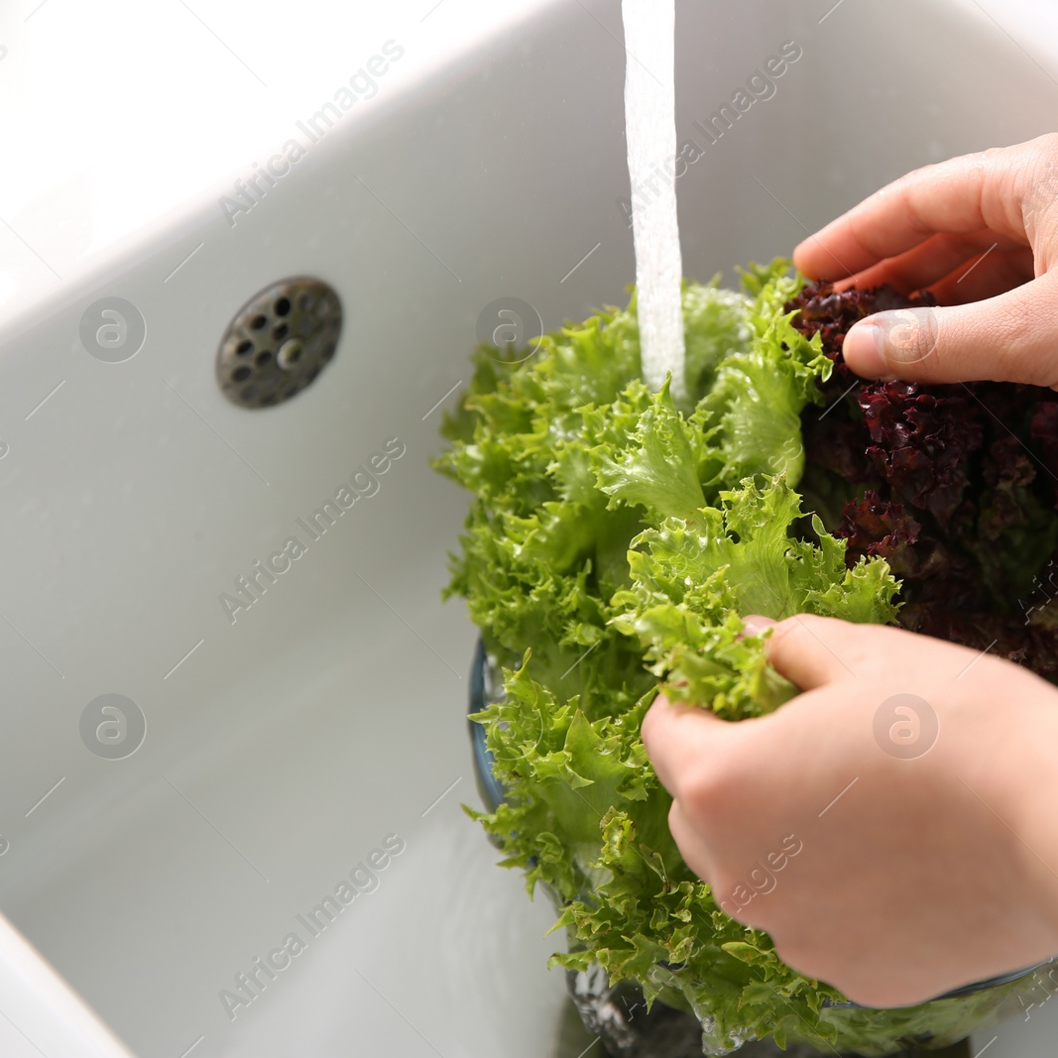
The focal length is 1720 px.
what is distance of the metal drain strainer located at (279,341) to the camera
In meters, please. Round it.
The distance between the lens and the metal drain strainer located at (279,341) is 0.50 metres.
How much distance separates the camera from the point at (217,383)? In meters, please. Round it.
The point at (217,383) lies at roughly 0.49 metres from the camera.
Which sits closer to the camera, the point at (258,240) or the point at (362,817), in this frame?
Looking at the point at (258,240) and the point at (362,817), the camera sits closer to the point at (258,240).
